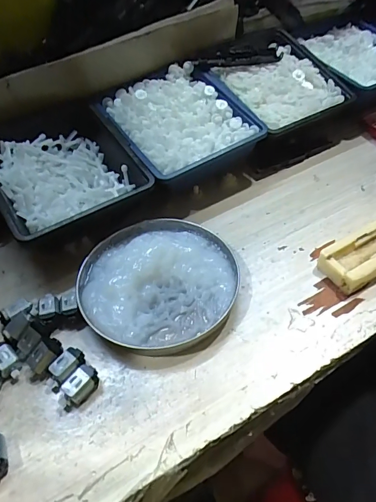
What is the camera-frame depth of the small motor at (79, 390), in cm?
30.4
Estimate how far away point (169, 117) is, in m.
0.427
